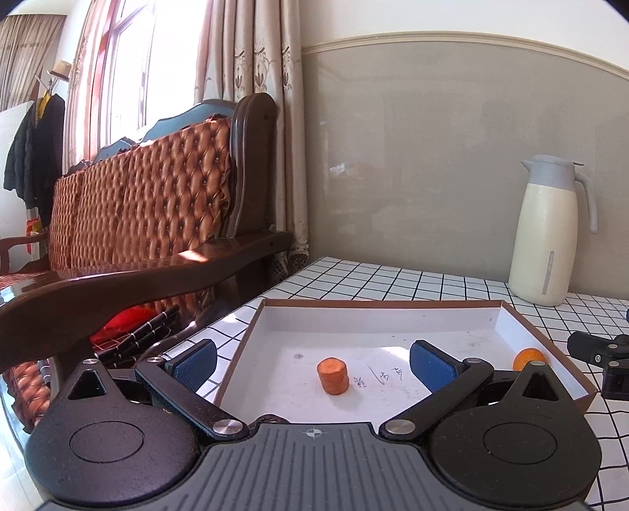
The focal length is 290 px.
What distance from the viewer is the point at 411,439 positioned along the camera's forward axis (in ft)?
0.184

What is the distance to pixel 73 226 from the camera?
1.021 metres

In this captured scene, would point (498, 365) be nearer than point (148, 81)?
Yes

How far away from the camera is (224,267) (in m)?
0.485

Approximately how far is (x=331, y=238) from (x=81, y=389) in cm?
69.1

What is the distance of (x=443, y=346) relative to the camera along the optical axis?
33.4 cm

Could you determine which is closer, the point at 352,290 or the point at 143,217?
the point at 352,290

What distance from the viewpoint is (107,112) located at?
131.4 centimetres

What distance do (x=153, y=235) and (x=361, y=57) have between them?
27.24 inches

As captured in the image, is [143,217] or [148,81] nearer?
[143,217]

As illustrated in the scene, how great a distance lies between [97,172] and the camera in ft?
2.943

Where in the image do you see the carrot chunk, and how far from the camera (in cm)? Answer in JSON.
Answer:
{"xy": [333, 375], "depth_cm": 25.7}

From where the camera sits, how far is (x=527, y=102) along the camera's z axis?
0.428 m

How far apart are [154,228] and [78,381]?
2.365 feet

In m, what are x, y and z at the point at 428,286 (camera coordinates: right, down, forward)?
(0.217, 0.028, 0.531)

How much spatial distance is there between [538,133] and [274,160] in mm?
621

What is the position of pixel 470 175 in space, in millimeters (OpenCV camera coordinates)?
(336, -208, 544)

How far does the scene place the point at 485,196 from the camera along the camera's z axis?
54.1 centimetres
